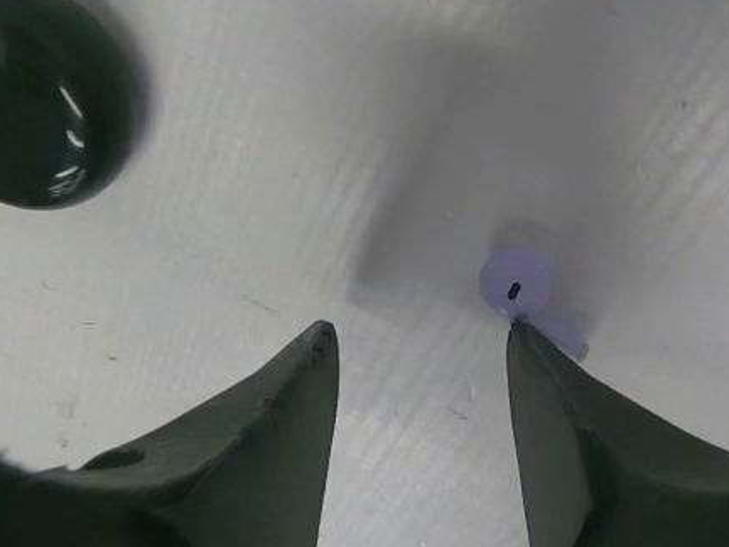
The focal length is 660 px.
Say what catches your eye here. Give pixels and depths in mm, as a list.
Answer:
- lavender earbud (520, 289): 151 mm

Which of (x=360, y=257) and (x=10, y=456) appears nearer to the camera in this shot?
(x=360, y=257)

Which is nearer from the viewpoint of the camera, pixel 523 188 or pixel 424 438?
pixel 523 188

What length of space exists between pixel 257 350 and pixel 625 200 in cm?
10.1

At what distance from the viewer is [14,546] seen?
0.133 ft

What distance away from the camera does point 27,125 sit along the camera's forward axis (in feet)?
0.46

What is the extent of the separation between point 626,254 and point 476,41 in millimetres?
57

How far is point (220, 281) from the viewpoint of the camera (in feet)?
0.56

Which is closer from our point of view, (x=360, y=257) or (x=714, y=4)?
(x=714, y=4)

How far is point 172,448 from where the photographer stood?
81 millimetres

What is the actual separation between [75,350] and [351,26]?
123mm

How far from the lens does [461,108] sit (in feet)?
0.45

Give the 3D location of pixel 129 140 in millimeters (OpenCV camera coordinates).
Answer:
(-51, -29, 149)

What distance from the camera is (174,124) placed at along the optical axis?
15.5 centimetres

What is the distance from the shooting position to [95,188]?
0.15 m

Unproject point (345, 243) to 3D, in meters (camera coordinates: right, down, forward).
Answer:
(-0.004, -0.007, 0.157)

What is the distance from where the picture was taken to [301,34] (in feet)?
0.45
